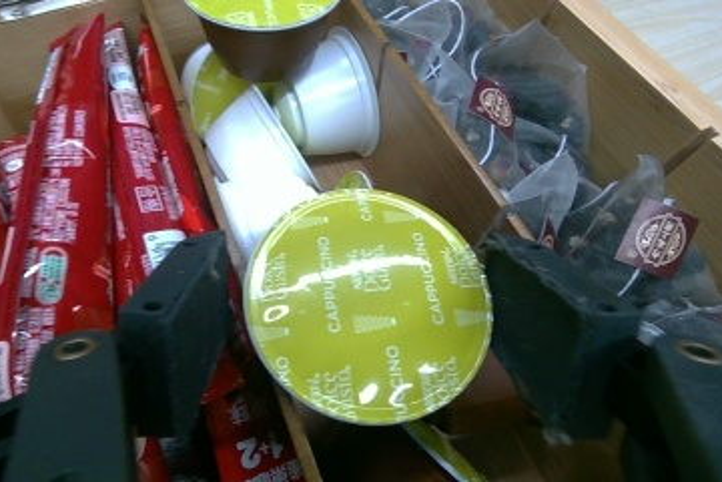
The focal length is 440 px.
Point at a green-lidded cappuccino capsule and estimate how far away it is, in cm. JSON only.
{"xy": [368, 304], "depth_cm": 8.3}
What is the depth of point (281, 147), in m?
0.155
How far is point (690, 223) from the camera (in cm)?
13.1
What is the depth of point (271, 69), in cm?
15.1
